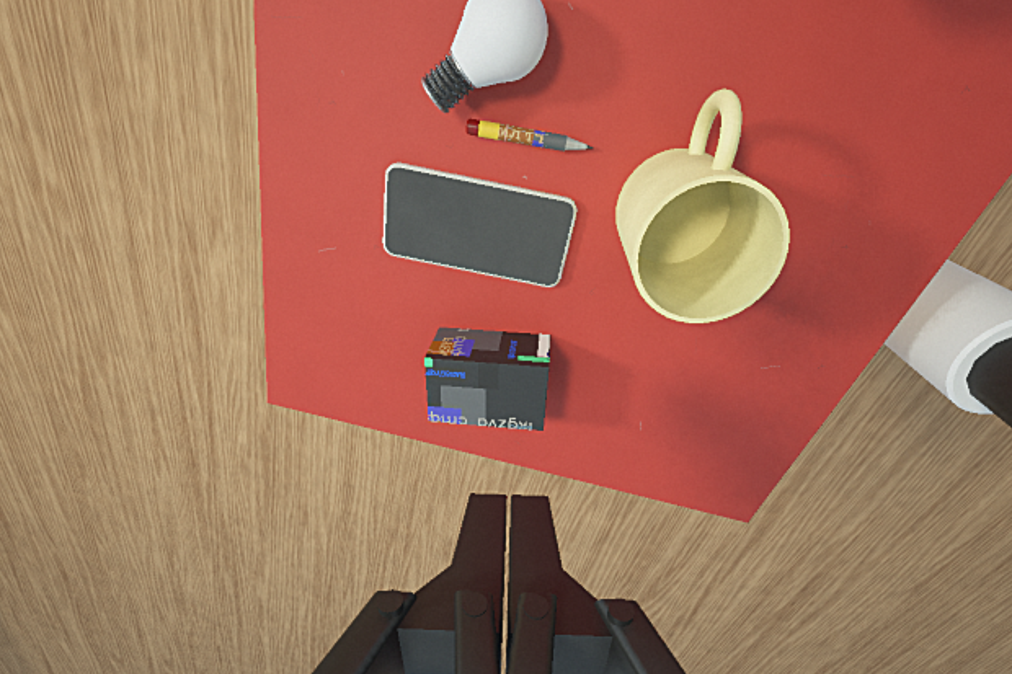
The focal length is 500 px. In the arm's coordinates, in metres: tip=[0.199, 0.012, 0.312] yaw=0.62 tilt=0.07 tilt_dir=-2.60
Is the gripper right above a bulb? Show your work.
Bulb: at (490, 41)
Where the gripper would land: (545, 215)
Gap right in the image ≈ -0.036 m
Gap up in the image ≈ 0.104 m
Image right, in the arm's axes = (cos(yaw), sin(yaw)) = (cos(0.62), sin(0.62)) = (0.814, 0.581)
Image up, in the arm's axes = (-sin(yaw), cos(yaw)) = (-0.581, 0.814)
Move = gap right × image right + gap up × image up = -0.036 × (0.814, 0.581) + 0.104 × (-0.581, 0.814) = (-0.090, 0.064) m
Target = tip + move = (0.199, 0.012) + (-0.090, 0.064) = (0.109, 0.076) m
Distance to move = √((-0.090)² + 0.064²) = 0.110 m
Lined up (within 0.02 m)? 0.110 ≥ 0.02, so no
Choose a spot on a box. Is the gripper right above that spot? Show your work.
Box: at (487, 377)
Where the gripper would land: (545, 215)
Gap right in the image ≈ -0.038 m
Gap up in the image ≈ -0.115 m
Image right, in the arm's axes = (cos(yaw), sin(yaw)) = (cos(0.62), sin(0.62)) = (0.814, 0.581)
Image up, in the arm's axes = (-sin(yaw), cos(yaw)) = (-0.581, 0.814)
Move = gap right × image right + gap up × image up = -0.038 × (0.814, 0.581) + (-0.115) × (-0.581, 0.814) = (0.036, -0.116) m
Target = tip + move = (0.199, 0.012) + (0.036, -0.116) = (0.235, -0.104) m
Distance to move = √(0.036² + (-0.116)²) = 0.121 m
Lined up (within 0.02 m)? 0.121 ≥ 0.02, so no
